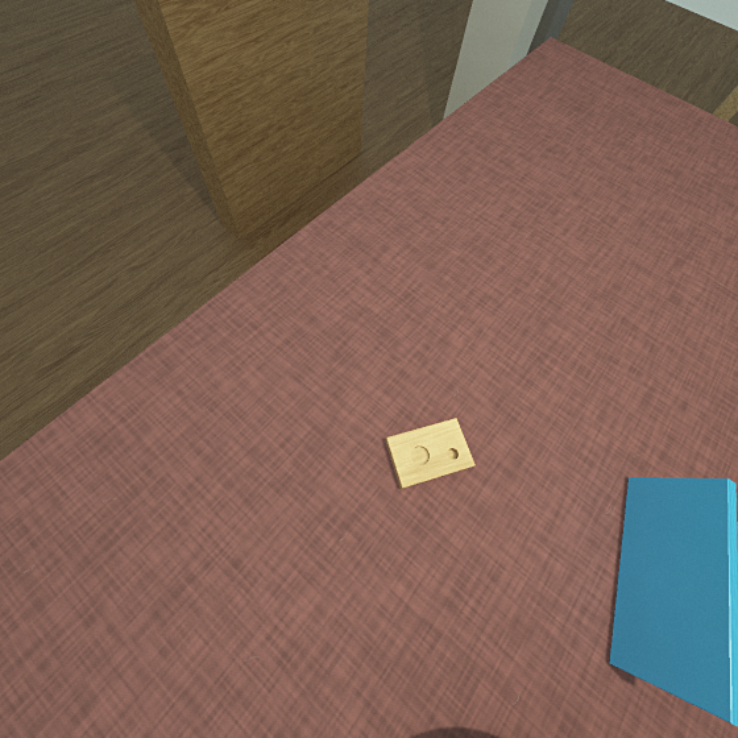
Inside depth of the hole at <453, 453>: 0.008 m
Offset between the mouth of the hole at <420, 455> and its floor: 0.004 m
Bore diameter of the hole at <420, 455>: 0.016 m
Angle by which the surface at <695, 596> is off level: 70 degrees
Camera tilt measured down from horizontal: 66 degrees
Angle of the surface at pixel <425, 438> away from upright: 90 degrees
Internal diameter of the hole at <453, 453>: 0.010 m
